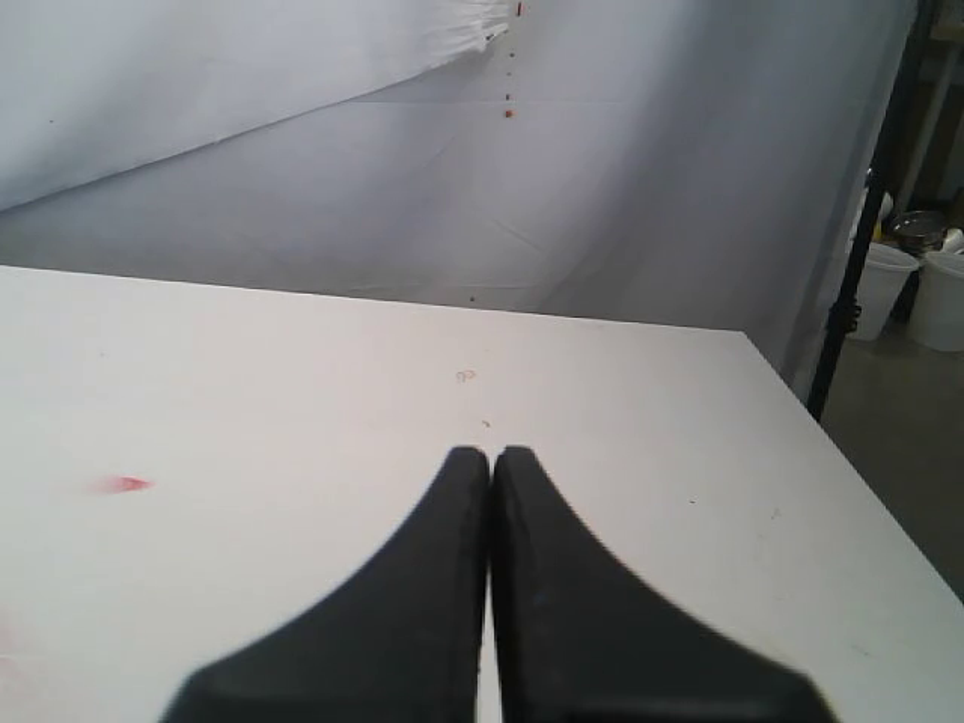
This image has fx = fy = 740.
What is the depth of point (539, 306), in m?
1.022
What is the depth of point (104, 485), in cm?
42.7
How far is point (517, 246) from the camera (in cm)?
98.1
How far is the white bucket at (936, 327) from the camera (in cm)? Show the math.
True size: about 33.5 cm
Edge pixels: (936, 252), (936, 348)
Apparent size = 348 - 252 = 96 px
Depth = focal length * true size / apparent size = 740 * 33.5 / 96 = 258.2 cm
